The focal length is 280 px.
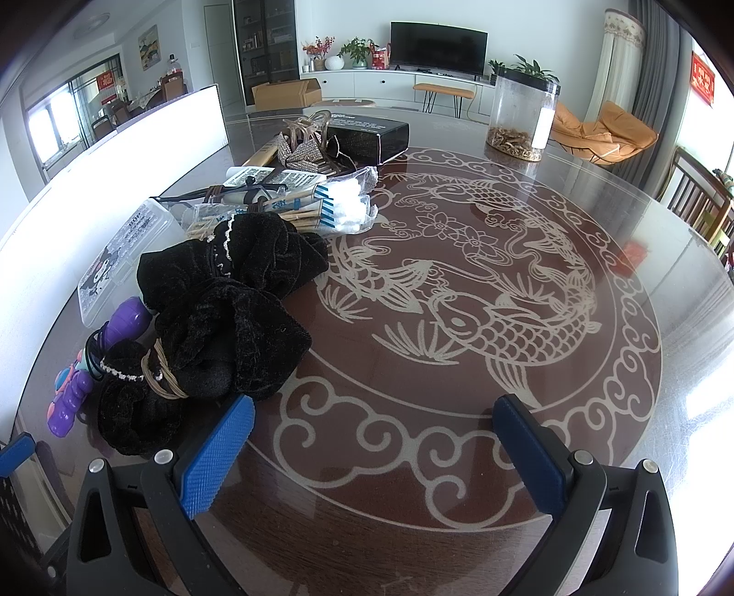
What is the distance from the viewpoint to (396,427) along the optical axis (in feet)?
0.363

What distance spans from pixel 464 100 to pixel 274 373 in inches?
105.01

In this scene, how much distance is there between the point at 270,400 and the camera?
0.384 feet

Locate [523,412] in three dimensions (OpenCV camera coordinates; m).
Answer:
(0.056, 0.037, 0.089)

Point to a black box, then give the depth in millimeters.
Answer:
(367, 133), 221 millimeters

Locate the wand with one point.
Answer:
[74, 390]

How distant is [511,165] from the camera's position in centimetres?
27.0

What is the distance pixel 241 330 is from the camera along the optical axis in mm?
96

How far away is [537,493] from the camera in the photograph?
0.063m

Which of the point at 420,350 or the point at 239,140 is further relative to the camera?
the point at 239,140

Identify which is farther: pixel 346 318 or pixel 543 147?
pixel 543 147

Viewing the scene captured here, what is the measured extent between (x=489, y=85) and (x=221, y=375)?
2.704 m

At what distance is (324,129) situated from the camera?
0.211 m

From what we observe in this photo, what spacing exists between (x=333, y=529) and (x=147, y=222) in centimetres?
19.4

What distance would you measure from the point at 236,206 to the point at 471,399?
0.581 feet

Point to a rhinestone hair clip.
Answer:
(308, 147)

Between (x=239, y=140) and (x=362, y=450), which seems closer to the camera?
(x=362, y=450)

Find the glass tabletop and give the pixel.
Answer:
[482, 321]

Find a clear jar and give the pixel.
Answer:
[523,115]

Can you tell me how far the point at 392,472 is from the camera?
9.9 cm

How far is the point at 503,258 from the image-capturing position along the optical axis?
171 mm

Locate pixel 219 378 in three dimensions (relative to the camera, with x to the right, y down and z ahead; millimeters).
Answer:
(-57, 24, 94)
